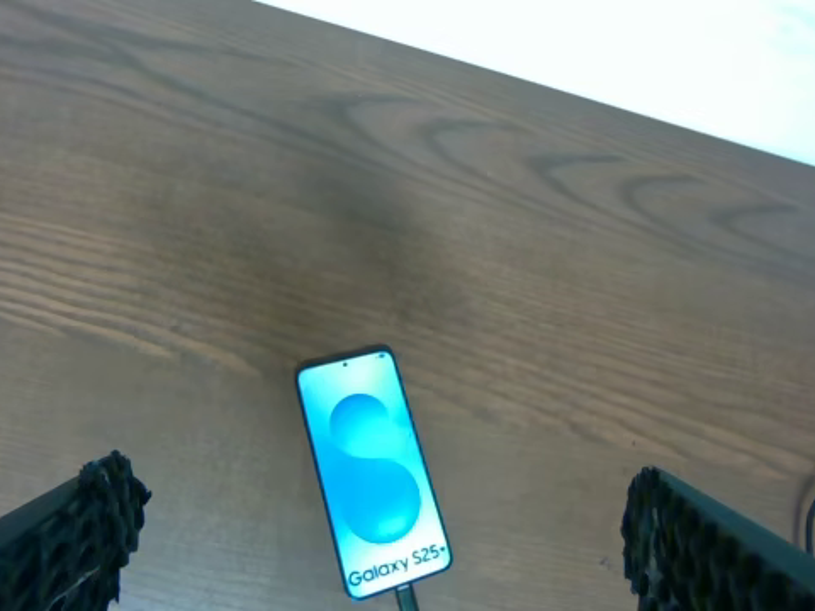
Query: For a student exercise: find the displacement, in the gripper frame, from the fingertips to the phone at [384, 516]. A rough figure will do. Answer in a sentence.
Result: In gripper coordinates, the offset from the fingertips to the phone is 0 inches right, 9 inches down and 8 inches forward.
